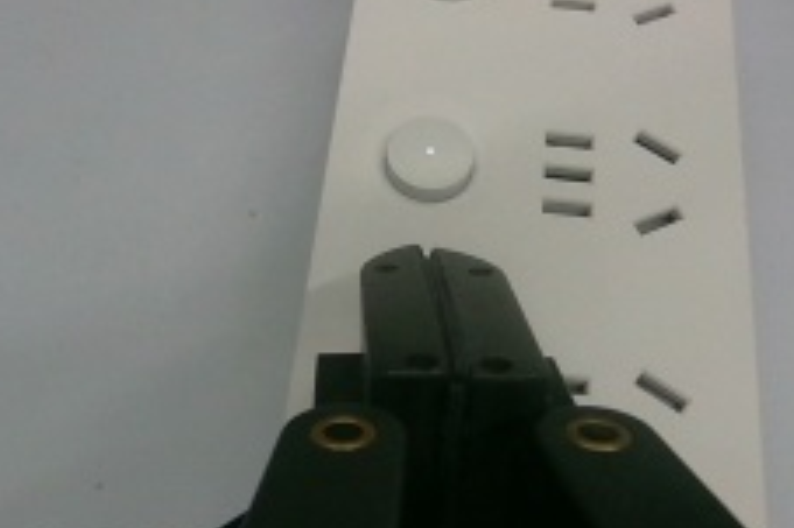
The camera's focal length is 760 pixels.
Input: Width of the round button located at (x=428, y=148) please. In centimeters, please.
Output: 1.4
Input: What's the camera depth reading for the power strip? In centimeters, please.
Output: 12.8
